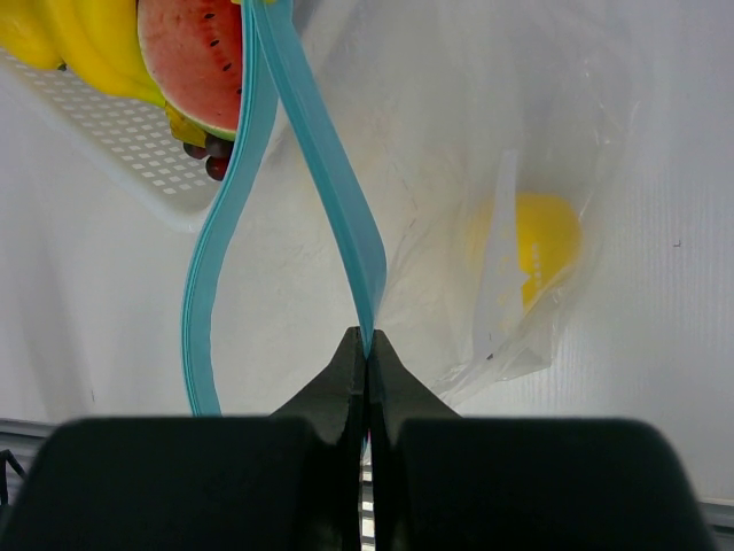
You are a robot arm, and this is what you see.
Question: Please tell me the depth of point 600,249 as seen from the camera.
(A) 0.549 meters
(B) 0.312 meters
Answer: (B)

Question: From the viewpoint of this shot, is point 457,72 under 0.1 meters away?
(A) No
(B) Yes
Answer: (A)

